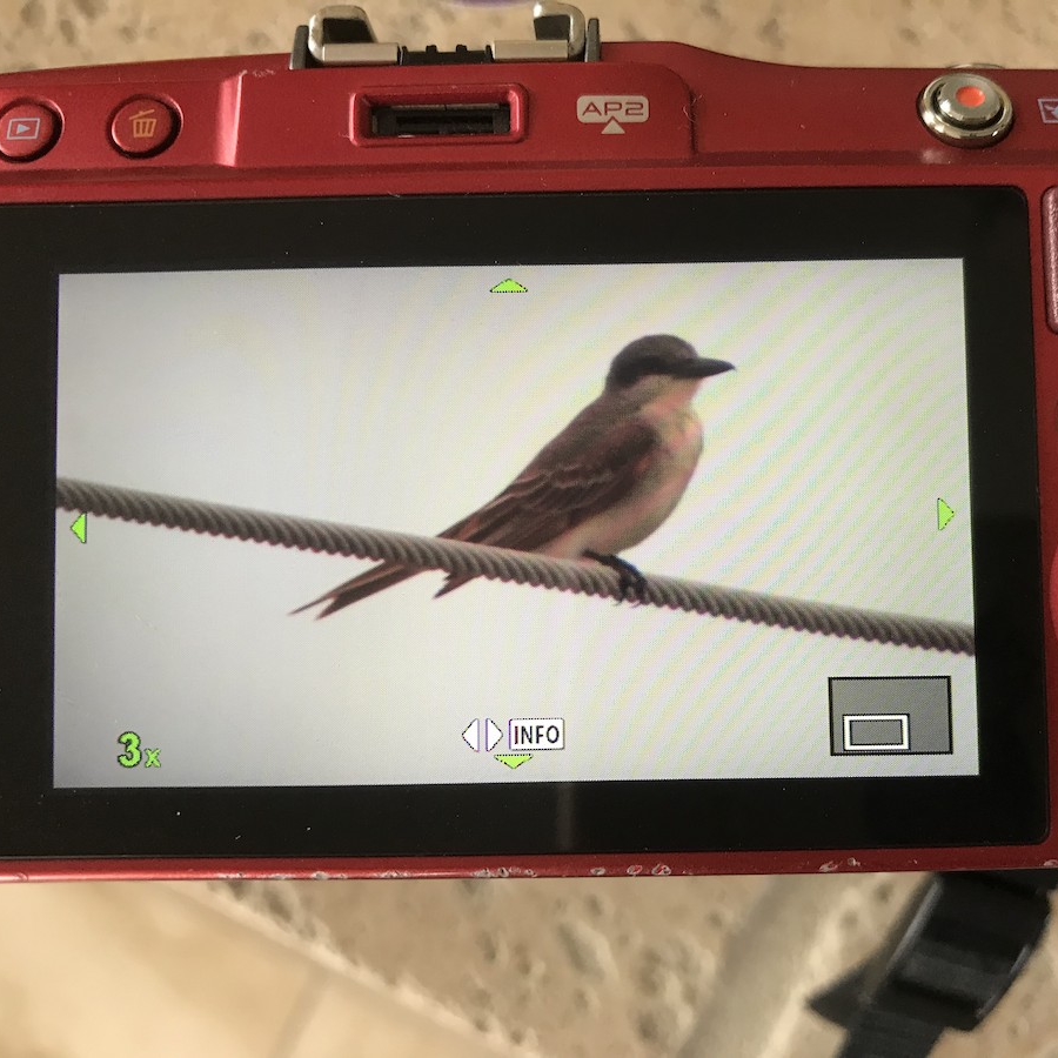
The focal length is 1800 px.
Estimate depth: the camera lcd screen seen at (x=452, y=456).
13.1 cm
please estimate depth for the surface at (x=989, y=576)
13.0 cm
Find the distance between the surface at (x=326, y=71) and the camera.
13.2 cm
Is the surface at (x=9, y=207) more distant from the camera than 6 cm? (yes/no)
yes
What depth would a depth sensor at the camera report for the surface at (x=402, y=584)?
13.1 cm
What's the spatial distance between the camera lcd screen seen at (x=452, y=456) and the surface at (x=402, y=584)?
1.0 cm
